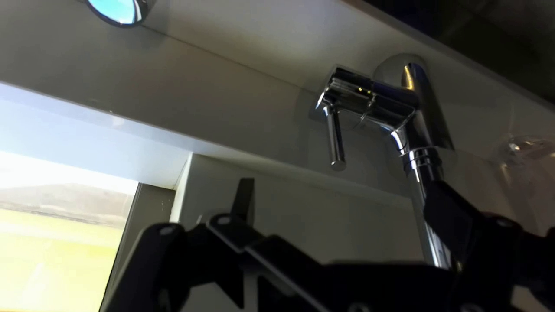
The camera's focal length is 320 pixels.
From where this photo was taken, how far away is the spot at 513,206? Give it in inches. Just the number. 16.0
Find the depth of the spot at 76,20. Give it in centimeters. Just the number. 25.1
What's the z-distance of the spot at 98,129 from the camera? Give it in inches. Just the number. 9.4
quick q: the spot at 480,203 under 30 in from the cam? yep
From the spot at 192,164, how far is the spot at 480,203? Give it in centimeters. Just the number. 33.9
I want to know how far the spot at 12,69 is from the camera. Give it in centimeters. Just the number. 20.8
